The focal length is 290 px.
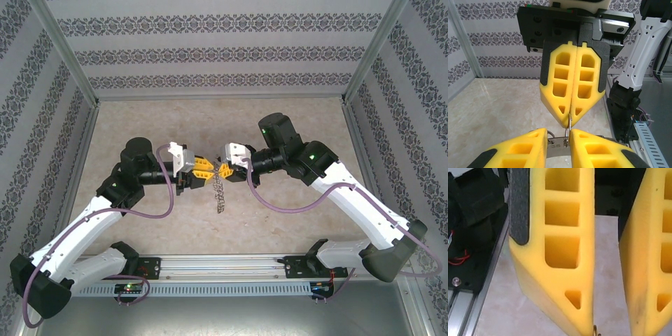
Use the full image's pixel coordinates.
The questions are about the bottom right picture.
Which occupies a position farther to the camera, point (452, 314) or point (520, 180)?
point (452, 314)

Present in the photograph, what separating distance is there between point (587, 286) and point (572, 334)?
0.058ft

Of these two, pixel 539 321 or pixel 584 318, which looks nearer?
pixel 584 318

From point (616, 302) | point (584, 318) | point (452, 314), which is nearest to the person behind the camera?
point (584, 318)

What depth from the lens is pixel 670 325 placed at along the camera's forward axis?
44.7 cm

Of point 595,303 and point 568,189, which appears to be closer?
point 568,189

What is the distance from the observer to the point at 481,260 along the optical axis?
1.607 ft

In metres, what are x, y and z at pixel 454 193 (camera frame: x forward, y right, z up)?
(0.396, -0.132, 0.073)

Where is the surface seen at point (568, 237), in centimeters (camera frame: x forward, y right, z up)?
(9.1, 0.3, 0.4)

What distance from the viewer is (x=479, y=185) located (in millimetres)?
413

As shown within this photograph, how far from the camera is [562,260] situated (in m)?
0.10

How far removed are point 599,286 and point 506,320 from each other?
160 mm

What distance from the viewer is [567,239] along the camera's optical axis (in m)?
0.09

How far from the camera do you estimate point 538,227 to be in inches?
3.58

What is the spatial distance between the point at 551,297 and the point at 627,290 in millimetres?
43

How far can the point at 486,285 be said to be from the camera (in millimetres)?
475

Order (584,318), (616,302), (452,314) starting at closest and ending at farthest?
(584,318), (452,314), (616,302)

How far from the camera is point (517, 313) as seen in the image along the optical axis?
0.44 metres

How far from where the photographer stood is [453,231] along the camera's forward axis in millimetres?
473

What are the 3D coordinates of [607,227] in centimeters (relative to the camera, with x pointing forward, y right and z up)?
(57.4, 9.3, 4.7)

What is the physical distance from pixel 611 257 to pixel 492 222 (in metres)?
0.22

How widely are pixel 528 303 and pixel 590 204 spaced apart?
1.244 ft

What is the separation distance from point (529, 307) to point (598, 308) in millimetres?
107
